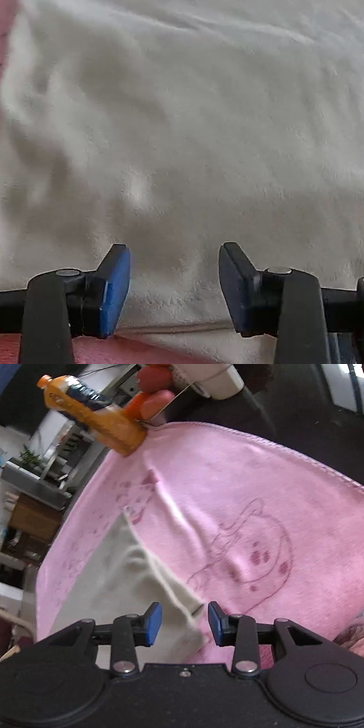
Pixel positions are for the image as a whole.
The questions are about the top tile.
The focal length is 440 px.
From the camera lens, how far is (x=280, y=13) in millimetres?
284

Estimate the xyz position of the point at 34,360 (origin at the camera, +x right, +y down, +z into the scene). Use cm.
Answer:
(-2.5, 3.1, 6.7)

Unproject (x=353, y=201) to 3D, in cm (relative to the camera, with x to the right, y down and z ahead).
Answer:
(8.4, 1.0, 20.3)

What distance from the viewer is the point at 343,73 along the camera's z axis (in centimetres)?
25.1

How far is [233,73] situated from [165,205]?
0.09 metres

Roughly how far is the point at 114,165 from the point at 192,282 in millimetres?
62

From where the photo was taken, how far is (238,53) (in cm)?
24.5

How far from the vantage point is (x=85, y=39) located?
238 mm

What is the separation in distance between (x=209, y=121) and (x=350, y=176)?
3.02 inches

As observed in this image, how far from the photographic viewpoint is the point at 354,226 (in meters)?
0.20

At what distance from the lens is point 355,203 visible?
202mm

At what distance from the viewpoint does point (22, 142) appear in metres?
0.20

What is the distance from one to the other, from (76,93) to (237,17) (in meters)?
0.13

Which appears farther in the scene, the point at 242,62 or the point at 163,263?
the point at 242,62

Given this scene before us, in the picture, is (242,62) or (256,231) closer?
(256,231)

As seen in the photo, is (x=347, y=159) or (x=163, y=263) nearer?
(x=163, y=263)

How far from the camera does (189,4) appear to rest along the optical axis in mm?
279
